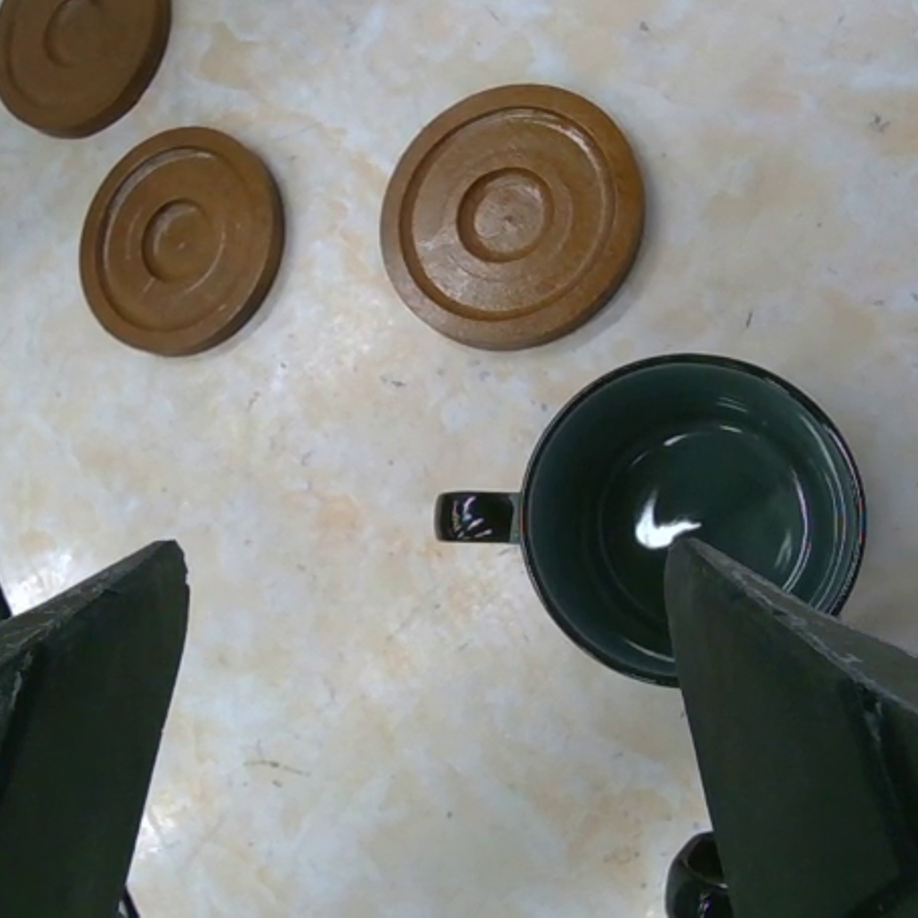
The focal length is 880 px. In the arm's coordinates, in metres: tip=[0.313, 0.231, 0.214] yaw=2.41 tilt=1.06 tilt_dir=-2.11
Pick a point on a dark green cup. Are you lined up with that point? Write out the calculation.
Dark green cup: pixel (695, 452)
Spot straight below the gripper: (549, 569)
Offset right in the image ≈ 0.038 m
Offset up in the image ≈ 0.043 m
Image right, in the arm's axes = (cos(yaw), sin(yaw)) = (cos(2.41), sin(2.41)) = (-0.744, 0.668)
Image up, in the arm's axes = (-sin(yaw), cos(yaw)) = (-0.668, -0.744)
Move = offset right × image right + offset up × image up = 0.038 × (-0.744, 0.668) + 0.043 × (-0.668, -0.744) = (-0.057, -0.007) m
Target = tip + move = (0.313, 0.231) + (-0.057, -0.007) = (0.256, 0.224) m
Distance to move = √((-0.057)² + (-0.007)²) = 0.057 m
Lined up (within 0.02 m)? 0.057 ≥ 0.02, so no
